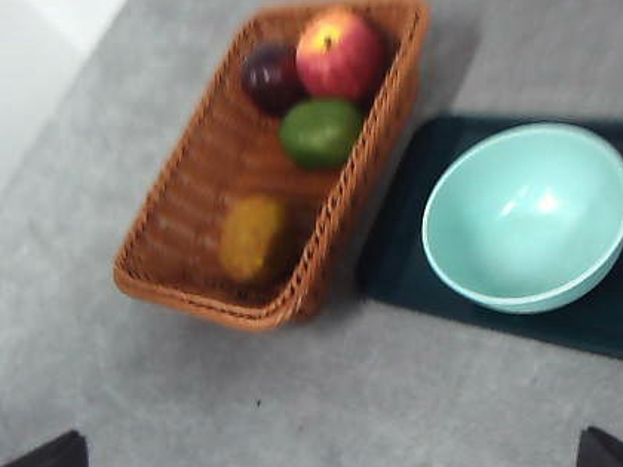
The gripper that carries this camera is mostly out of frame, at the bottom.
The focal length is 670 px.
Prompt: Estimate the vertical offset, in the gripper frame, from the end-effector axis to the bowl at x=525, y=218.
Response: 0.042 meters down

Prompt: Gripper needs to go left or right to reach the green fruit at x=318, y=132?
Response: Left

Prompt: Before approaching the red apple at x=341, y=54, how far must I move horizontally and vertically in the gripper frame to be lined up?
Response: 0.007 meters right, 0.056 meters up

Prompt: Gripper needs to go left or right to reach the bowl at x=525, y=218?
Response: Right

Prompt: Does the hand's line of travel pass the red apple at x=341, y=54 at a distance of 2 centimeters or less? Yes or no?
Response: No

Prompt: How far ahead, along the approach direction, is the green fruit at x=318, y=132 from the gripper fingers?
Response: 0.404 meters

